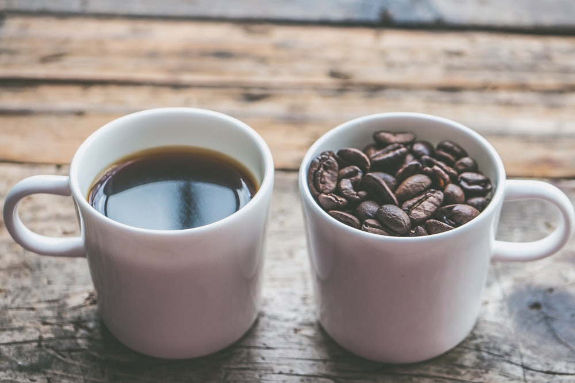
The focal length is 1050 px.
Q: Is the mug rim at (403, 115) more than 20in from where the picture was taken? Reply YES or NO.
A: NO
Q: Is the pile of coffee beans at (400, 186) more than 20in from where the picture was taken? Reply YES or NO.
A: NO
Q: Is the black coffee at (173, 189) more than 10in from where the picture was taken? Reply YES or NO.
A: YES
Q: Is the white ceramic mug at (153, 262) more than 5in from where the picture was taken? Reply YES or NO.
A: YES
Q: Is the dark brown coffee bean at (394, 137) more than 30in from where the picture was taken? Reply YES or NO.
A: NO
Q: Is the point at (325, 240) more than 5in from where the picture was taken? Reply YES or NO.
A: YES
